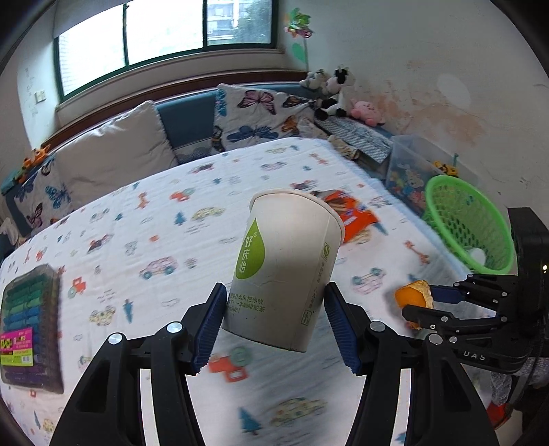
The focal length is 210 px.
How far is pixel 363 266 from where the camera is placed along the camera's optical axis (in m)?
0.254

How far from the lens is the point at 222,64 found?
1.294m

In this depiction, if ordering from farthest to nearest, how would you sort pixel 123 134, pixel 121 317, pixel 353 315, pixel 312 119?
pixel 312 119, pixel 123 134, pixel 121 317, pixel 353 315

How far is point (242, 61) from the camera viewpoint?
134.9cm

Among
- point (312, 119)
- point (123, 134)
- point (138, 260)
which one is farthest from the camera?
point (312, 119)

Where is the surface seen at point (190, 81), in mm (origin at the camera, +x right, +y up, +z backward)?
(-529, 969, -1014)

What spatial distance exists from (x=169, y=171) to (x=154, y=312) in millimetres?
315

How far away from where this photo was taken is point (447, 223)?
433mm

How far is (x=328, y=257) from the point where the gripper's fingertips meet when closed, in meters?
0.042

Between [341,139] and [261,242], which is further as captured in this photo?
[341,139]

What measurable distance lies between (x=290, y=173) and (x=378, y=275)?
0.250m

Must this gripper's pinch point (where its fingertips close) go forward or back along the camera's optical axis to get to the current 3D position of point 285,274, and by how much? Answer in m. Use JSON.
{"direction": "back", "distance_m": 0.030}

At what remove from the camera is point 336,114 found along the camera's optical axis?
42.50 inches

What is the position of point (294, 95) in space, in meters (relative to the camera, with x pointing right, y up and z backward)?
(0.120, 0.810, -1.052)

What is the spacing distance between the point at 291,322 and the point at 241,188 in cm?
29.4

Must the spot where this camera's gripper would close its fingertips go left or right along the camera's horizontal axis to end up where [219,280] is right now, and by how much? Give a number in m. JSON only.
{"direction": "left", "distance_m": 0.063}

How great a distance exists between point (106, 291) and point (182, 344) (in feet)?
0.804

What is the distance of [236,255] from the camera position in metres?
0.263

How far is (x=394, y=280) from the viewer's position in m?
0.238

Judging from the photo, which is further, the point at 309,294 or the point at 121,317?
the point at 121,317

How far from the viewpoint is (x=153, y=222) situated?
0.299m

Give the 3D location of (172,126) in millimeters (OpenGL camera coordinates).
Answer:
(-523, 554, -898)

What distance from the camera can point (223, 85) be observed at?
0.890 meters

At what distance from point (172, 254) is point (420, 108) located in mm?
1234

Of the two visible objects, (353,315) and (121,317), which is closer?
(353,315)

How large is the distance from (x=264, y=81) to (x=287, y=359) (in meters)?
1.590

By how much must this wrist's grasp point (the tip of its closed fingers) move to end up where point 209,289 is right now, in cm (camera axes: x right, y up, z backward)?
(-7.4, -2.9, -9.8)
